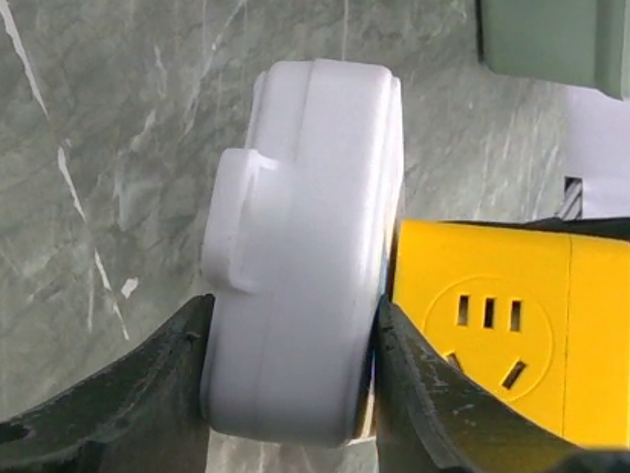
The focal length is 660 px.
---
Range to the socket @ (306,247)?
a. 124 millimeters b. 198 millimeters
a
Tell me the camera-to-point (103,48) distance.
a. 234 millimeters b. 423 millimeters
a
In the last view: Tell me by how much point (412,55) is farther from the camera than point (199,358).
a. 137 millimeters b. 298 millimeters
b
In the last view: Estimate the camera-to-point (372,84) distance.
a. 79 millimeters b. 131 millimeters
b
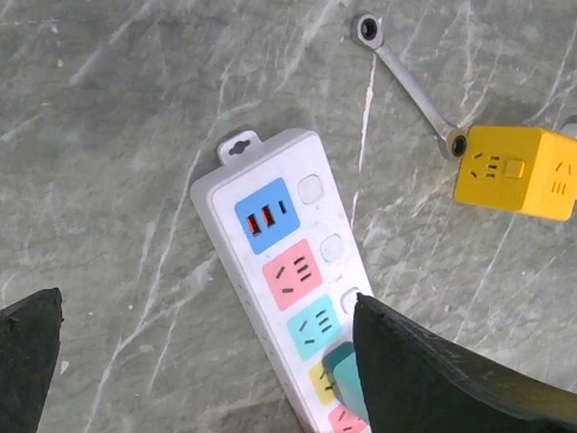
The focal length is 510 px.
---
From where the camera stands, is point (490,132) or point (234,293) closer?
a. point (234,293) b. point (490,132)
a
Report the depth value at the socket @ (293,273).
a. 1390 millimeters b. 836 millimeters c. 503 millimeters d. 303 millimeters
d
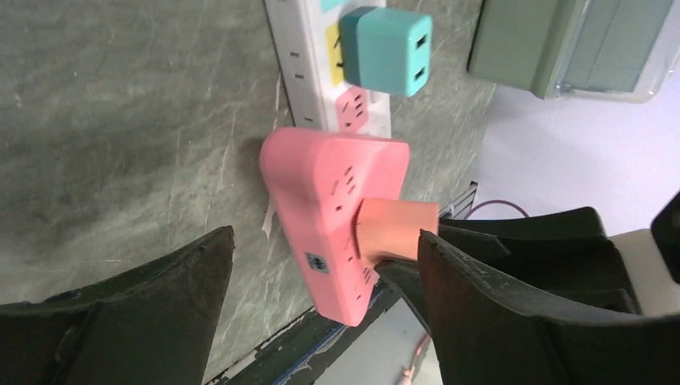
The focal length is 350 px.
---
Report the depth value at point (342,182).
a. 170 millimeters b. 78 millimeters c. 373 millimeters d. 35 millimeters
a
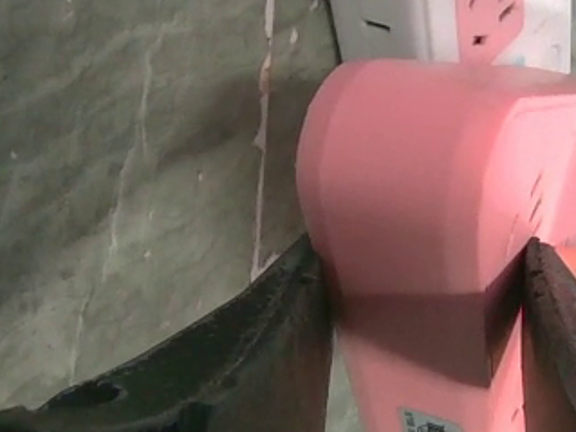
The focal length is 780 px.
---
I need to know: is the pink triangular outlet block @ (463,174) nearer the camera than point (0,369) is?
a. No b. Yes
b
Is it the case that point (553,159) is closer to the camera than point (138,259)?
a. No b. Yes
b
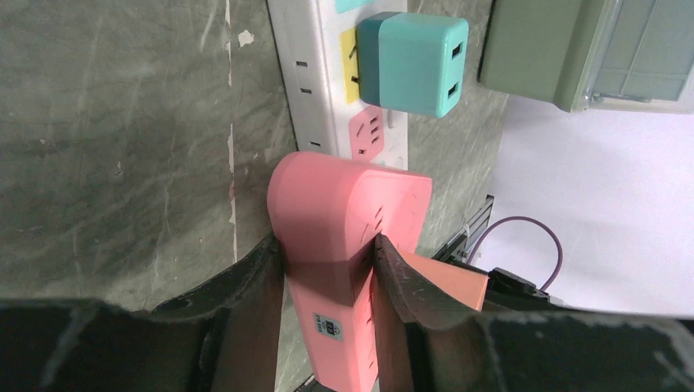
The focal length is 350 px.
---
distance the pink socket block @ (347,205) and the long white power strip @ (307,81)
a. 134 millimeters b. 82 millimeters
b
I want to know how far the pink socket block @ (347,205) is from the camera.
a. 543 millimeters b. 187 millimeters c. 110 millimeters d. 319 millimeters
c
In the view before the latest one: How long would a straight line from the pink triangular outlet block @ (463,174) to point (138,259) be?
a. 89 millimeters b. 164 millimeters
a
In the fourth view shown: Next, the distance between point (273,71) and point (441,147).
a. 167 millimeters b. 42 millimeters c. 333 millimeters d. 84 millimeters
d
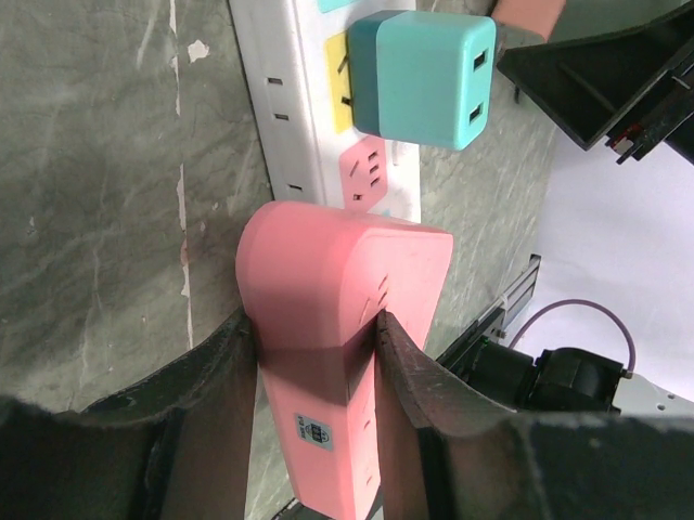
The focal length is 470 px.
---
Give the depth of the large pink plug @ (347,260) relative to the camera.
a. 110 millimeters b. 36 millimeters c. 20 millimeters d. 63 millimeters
a
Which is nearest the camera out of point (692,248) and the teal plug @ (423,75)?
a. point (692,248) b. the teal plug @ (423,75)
b
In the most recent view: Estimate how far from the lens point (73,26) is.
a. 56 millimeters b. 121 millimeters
b
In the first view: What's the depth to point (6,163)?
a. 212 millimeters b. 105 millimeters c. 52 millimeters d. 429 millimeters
a
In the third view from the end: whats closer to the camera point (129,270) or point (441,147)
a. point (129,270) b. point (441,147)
b
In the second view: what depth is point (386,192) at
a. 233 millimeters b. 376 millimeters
b
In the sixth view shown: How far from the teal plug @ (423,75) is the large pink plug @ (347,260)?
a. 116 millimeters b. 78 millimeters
b
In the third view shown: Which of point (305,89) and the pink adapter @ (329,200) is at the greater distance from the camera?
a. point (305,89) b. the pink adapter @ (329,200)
a
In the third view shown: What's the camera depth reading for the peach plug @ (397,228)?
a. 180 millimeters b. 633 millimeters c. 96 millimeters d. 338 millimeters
a
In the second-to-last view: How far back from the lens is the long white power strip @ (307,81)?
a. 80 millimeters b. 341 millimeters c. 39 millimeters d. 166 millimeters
d
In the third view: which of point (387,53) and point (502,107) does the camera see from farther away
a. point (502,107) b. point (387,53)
a
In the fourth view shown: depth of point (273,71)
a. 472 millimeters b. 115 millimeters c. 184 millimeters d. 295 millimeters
c
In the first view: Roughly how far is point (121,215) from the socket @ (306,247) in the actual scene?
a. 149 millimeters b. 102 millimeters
a
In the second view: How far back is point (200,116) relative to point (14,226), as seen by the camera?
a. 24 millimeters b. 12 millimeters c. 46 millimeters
c
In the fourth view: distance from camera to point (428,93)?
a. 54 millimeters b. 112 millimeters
b
